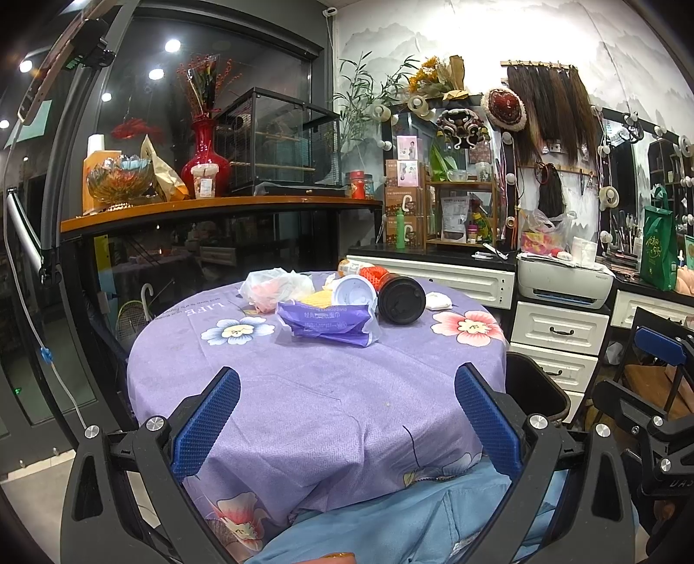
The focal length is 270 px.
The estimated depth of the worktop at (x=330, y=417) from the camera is twenty-five centimetres.
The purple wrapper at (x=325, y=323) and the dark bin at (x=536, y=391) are fifty-eight centimetres apart.
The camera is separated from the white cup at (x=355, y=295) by forty-nine centimetres.
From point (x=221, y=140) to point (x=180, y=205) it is sixty-eight centimetres.
